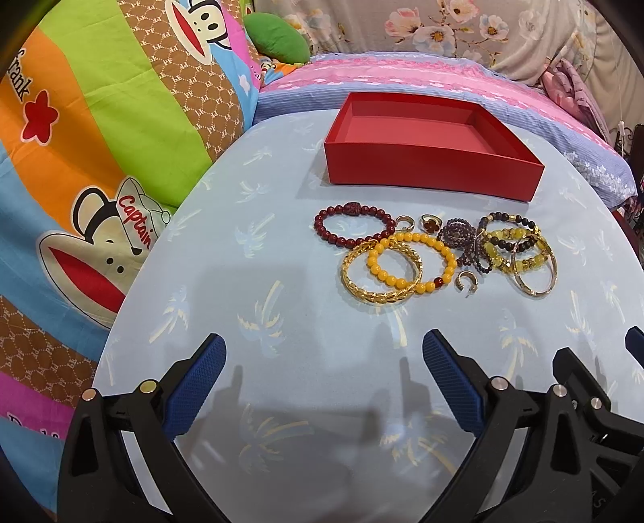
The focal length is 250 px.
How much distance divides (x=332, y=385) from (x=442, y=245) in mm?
136

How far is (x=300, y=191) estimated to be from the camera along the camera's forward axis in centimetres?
26.1

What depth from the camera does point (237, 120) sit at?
40.0 centimetres

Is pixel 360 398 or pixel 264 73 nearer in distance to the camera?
pixel 360 398

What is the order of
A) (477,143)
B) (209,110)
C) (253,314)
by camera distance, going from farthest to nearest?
(209,110) → (477,143) → (253,314)

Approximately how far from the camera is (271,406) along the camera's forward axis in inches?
5.16

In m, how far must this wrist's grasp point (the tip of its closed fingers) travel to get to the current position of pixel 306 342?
0.033

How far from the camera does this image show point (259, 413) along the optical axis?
5.04 inches

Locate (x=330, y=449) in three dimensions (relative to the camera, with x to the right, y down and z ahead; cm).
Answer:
(0.5, 10.6, 11.0)

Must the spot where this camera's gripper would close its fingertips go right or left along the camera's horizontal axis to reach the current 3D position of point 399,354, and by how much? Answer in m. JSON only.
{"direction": "right", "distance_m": 0.048}

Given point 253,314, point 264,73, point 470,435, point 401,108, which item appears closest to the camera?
point 470,435

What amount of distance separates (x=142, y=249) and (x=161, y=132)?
16.6 cm

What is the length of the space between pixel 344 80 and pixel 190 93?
14.95 inches

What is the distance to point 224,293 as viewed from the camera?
0.620 feet

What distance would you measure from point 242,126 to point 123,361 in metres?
0.456

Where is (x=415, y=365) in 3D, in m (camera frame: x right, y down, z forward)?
(0.058, 0.064, 0.136)

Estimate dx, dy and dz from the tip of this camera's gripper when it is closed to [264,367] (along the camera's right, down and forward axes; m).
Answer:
(-0.037, 0.034, 0.017)

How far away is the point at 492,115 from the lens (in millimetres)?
270

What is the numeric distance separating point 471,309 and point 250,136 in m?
0.435

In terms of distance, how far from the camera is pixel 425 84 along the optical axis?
45.9 centimetres

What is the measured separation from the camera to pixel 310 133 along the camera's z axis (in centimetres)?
36.7

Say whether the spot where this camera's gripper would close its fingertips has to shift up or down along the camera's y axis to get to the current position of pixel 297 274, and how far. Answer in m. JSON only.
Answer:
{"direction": "up", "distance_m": 0.025}

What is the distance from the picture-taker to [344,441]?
0.113m

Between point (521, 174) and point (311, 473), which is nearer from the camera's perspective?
point (311, 473)

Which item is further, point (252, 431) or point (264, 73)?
point (264, 73)

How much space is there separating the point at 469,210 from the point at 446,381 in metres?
0.188

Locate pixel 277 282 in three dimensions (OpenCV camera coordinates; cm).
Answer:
(-3.5, 1.6, 18.9)
